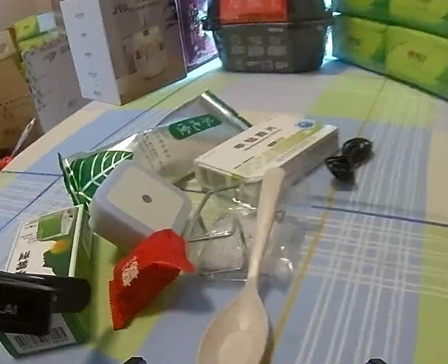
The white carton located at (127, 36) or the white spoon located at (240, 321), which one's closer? Pretty sure it's the white spoon.
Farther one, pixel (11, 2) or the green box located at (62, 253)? Pixel (11, 2), it's more distant.
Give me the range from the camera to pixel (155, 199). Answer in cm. 28.4 centimeters or so.
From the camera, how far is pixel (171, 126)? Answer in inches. 14.4 inches or so.
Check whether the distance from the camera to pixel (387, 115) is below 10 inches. no
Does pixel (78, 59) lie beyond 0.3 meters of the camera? yes
